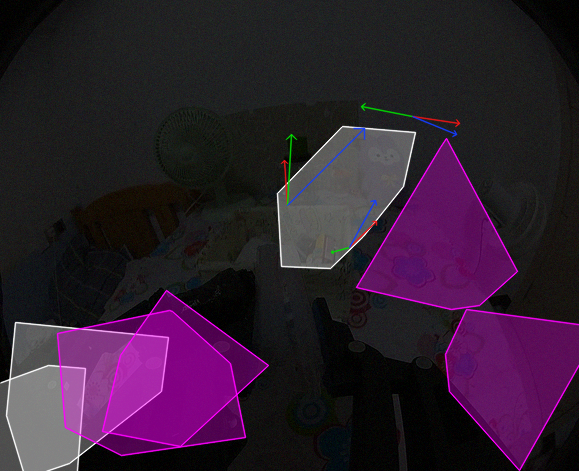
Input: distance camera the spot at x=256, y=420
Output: Looks like 18.4 cm.
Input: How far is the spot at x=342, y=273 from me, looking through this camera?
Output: Estimated at 23.0 cm.
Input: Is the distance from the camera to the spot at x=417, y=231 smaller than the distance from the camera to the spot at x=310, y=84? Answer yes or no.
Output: yes
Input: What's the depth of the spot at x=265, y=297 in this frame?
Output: Around 10.9 cm.
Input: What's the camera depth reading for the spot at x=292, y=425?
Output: It's roughly 17.5 cm from the lens.
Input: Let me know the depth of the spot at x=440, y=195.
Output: 63.6 cm.
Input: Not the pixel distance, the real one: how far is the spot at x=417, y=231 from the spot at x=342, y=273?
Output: Approximately 30.8 cm.
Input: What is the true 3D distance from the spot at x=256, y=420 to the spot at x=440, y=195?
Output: Somewhere around 81.6 cm.
